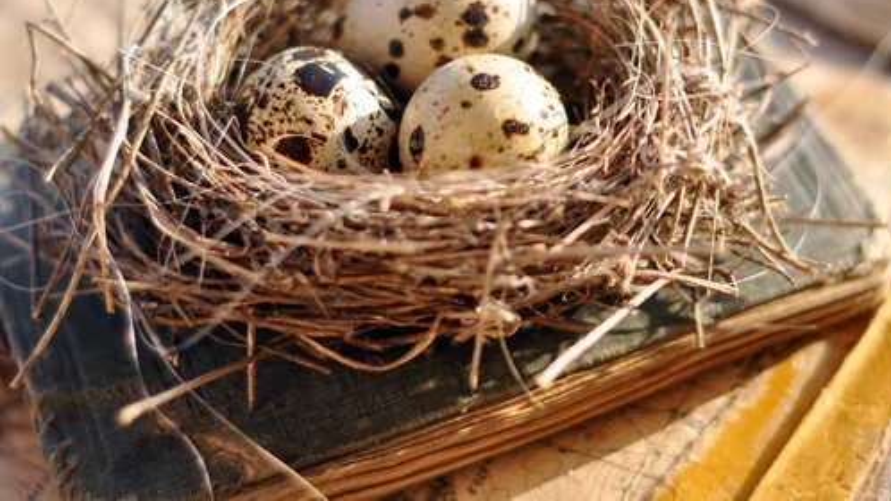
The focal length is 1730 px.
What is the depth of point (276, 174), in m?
0.26
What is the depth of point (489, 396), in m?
0.26
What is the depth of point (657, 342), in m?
0.27
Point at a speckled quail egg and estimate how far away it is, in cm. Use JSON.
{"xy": [439, 11], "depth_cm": 28.7}
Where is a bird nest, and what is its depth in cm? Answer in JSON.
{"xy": [419, 228], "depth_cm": 25.1}
